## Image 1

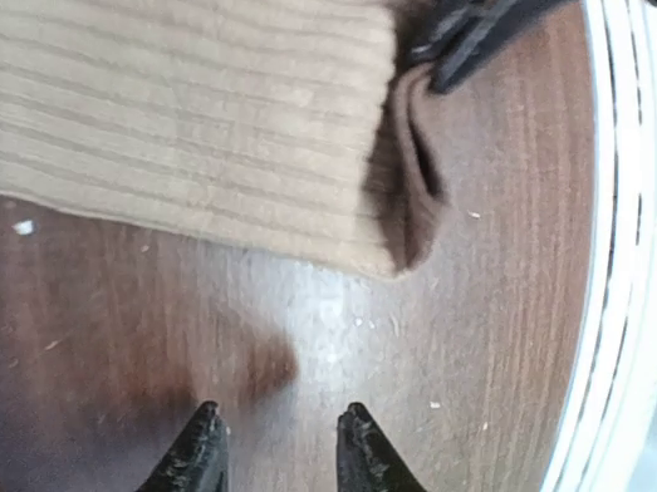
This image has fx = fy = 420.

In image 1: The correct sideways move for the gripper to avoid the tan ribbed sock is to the right.
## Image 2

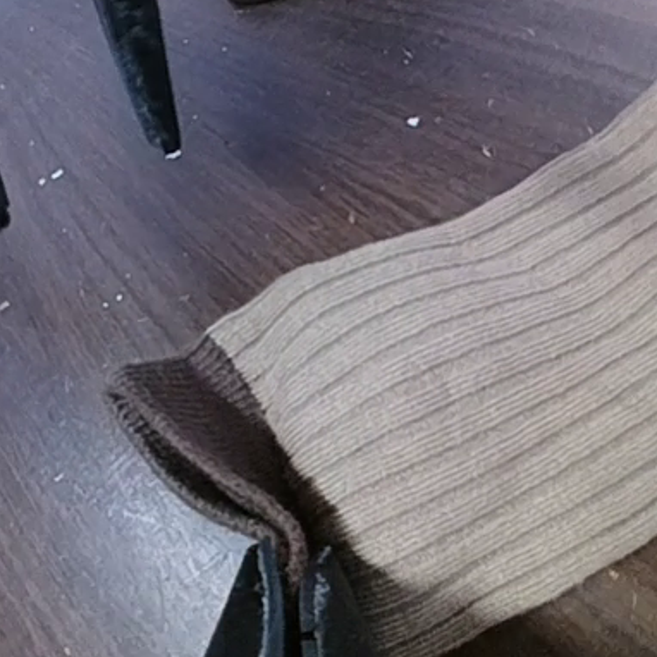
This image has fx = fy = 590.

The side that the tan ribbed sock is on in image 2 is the right.
